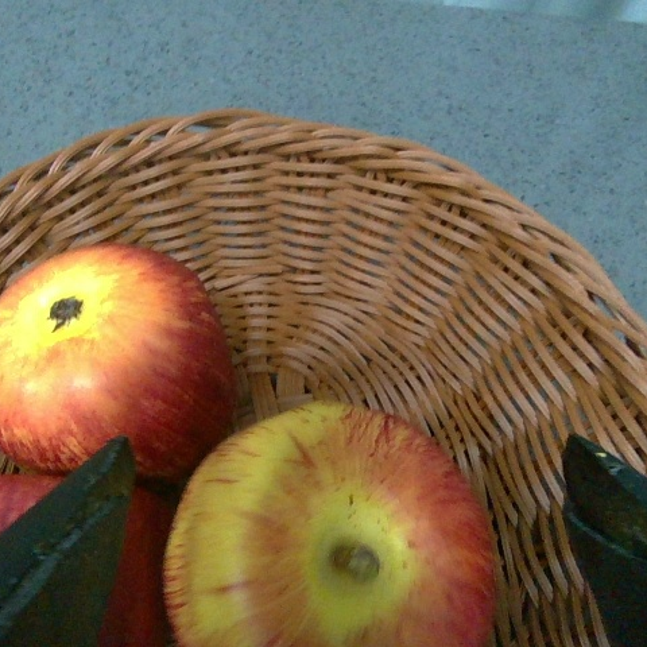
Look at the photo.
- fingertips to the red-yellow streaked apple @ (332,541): 2.5 cm
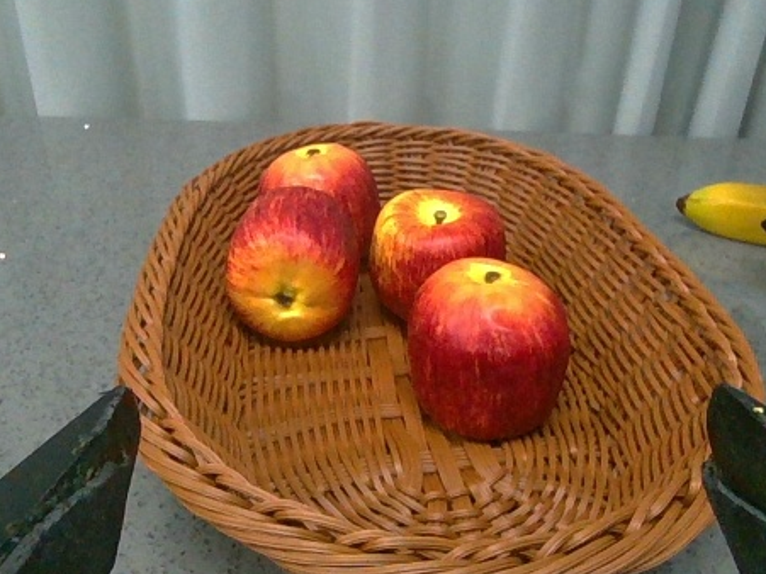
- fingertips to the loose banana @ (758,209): 44.6 cm
